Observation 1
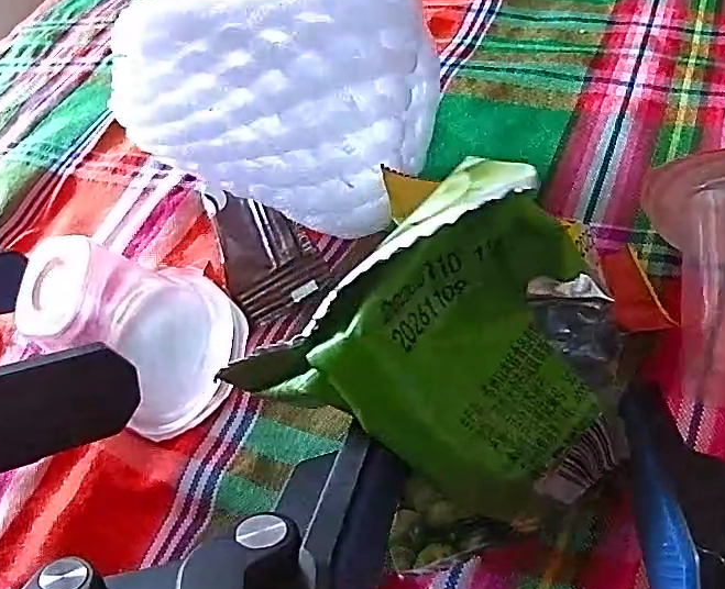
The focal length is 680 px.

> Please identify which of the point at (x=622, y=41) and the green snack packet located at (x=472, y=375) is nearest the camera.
green snack packet located at (x=472, y=375)
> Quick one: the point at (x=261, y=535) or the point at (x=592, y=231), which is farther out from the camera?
point at (x=592, y=231)
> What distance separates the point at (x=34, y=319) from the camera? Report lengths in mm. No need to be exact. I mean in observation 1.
136
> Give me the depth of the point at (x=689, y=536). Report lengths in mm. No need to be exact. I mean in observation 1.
75
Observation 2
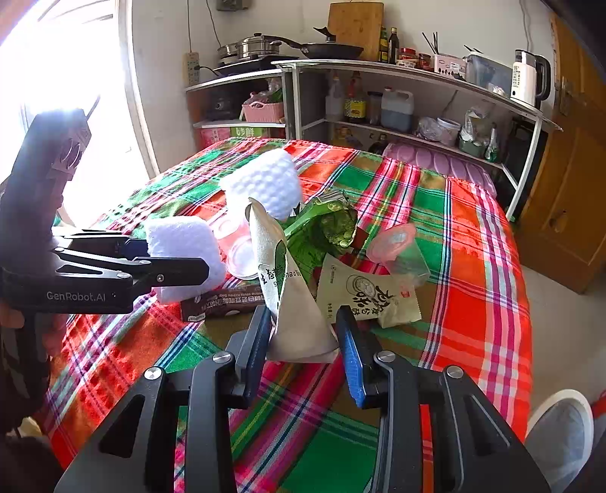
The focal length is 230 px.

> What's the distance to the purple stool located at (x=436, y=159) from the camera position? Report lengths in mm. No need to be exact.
902
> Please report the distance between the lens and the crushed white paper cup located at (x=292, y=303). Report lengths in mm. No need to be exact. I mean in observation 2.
100
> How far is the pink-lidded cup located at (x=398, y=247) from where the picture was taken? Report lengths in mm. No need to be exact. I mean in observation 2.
171
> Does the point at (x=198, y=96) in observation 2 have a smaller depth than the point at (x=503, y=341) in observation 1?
no
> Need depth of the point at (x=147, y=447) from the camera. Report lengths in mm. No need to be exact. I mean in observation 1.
158
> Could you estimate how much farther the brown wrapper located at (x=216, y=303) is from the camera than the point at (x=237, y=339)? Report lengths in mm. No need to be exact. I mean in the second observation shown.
71
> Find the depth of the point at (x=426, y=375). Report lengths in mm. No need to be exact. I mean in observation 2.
66
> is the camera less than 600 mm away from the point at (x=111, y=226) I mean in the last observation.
yes
